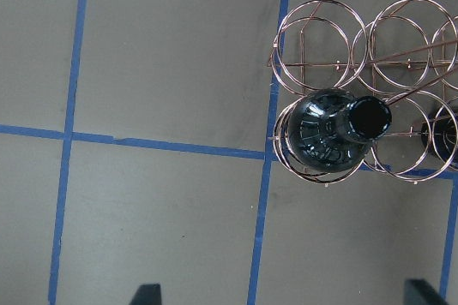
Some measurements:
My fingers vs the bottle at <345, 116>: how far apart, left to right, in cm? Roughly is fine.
4 right

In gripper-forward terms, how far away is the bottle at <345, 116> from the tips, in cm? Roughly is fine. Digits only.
8

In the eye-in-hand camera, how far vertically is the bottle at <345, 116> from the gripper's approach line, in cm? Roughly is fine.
7 up

